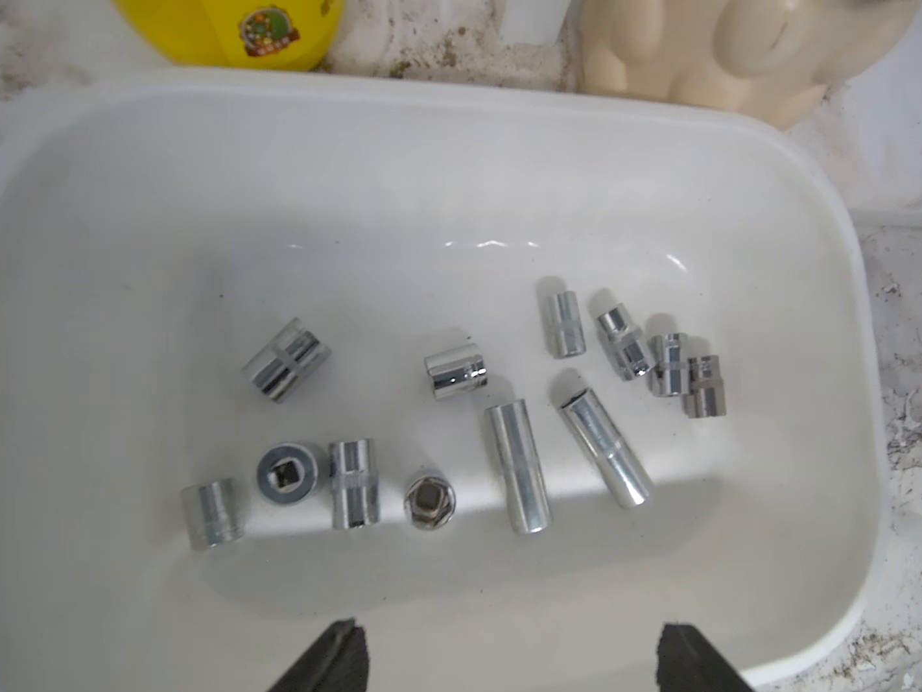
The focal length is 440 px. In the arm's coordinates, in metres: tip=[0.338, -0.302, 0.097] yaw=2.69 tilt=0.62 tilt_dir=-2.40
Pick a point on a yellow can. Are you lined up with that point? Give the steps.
Yellow can: at (229, 34)
Going straight down, the gripper lands at: (457, 553)
Offset right in the picture ≈ -0.075 m
Offset up in the picture ≈ 0.152 m
Picture right, in the arm's axes = (cos(yaw), sin(yaw)) = (cos(2.69), sin(2.69)) = (-0.900, 0.436)
Picture up, in the arm's axes = (-sin(yaw), cos(yaw)) = (-0.436, -0.900)
Move = offset right × picture right + offset up × picture up = -0.075 × (-0.900, 0.436) + 0.152 × (-0.436, -0.900) = (0.001, -0.170) m
New position = tip + move = (0.338, -0.302) + (0.001, -0.170) = (0.339, -0.472) m
Distance to move = √(0.001² + (-0.170)²) = 0.170 m
Lined up (within 0.02 m)? 0.170 ≥ 0.02, so no
